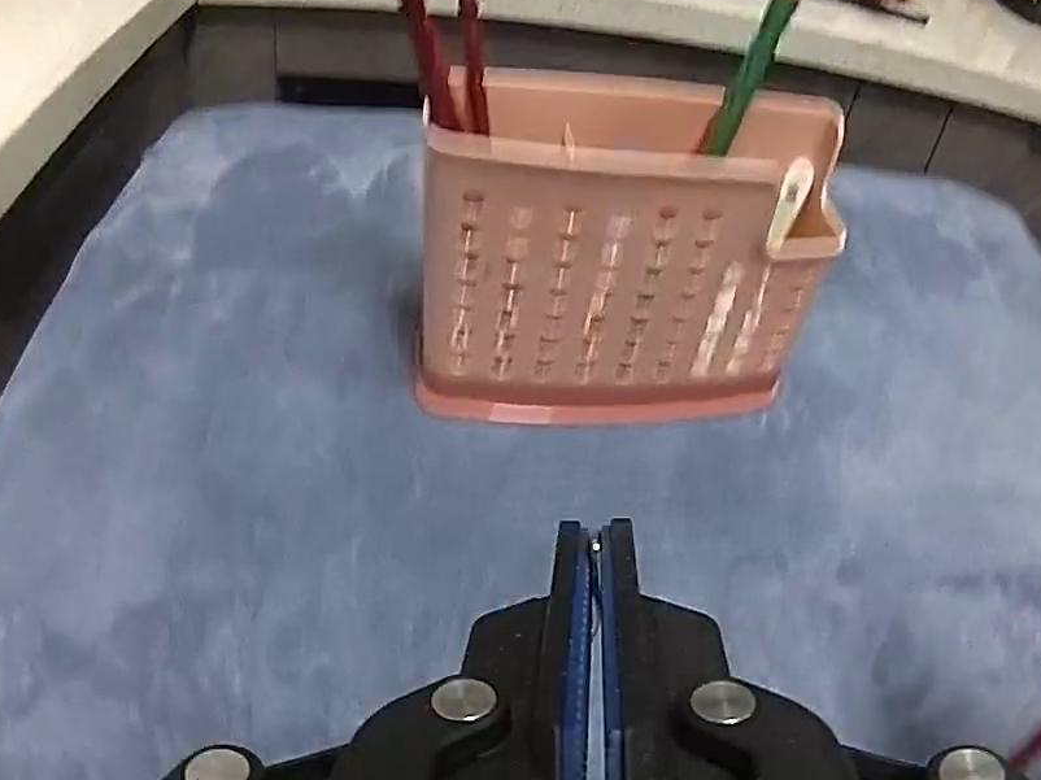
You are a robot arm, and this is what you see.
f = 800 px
Which direction, right or left, would a robot push the pink perforated utensil holder at pixel (604, 280) to get it to the blue cloth at pixel (214, 526)?
(1) left (2) right
Answer:
(1) left
Tell me if the blue cloth at pixel (214, 526) is up or down from the pink perforated utensil holder at pixel (604, 280) in this photo.
(1) up (2) down
Answer:
(2) down
Is the 0.4 m opening of the gripper too small for the pink perforated utensil holder at pixel (604, 280)?
(1) No (2) Yes
Answer:
(1) No
